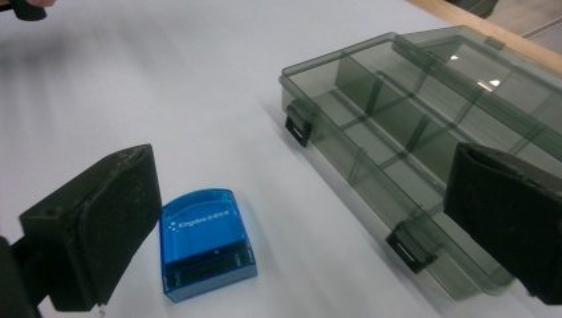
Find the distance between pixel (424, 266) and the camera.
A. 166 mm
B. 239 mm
A. 166 mm
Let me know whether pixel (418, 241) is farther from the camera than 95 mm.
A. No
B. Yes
B. Yes
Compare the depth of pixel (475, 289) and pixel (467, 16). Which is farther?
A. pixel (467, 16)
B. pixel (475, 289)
A. pixel (467, 16)
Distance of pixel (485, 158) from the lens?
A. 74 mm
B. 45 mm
A. 74 mm
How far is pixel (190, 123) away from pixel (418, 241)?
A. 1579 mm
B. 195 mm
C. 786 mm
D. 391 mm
B. 195 mm
